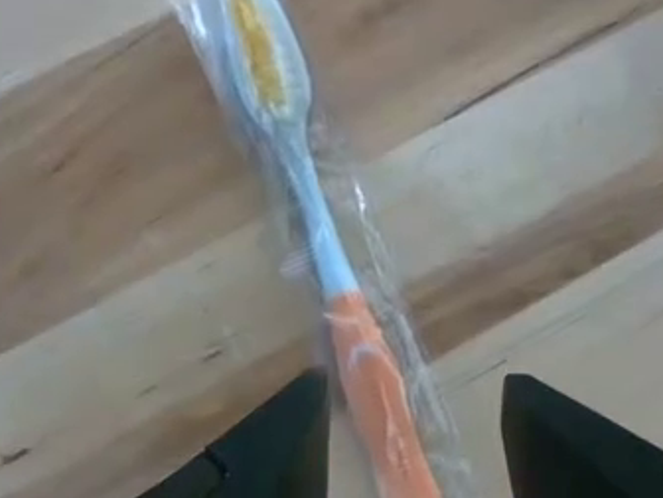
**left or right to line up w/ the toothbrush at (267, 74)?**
left

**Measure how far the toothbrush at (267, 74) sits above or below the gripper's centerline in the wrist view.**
up by 2.1 inches

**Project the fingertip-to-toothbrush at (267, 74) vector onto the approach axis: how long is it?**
approximately 1.5 inches

